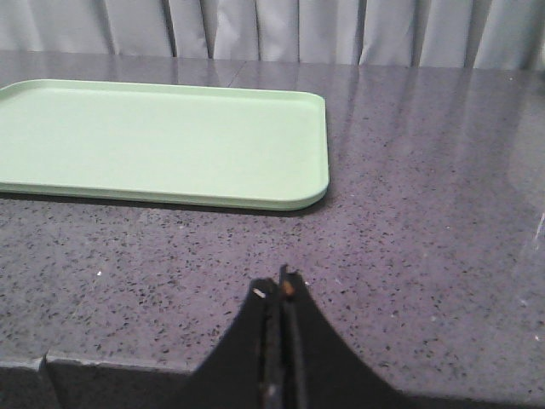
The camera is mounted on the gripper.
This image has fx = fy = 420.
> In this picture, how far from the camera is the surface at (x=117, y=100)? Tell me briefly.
It's about 49.8 centimeters away.
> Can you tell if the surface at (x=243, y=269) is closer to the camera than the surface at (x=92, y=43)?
yep
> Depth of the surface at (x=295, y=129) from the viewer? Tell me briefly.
The depth is 43.4 centimeters.
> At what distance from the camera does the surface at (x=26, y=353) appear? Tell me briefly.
Estimated at 18.7 centimeters.
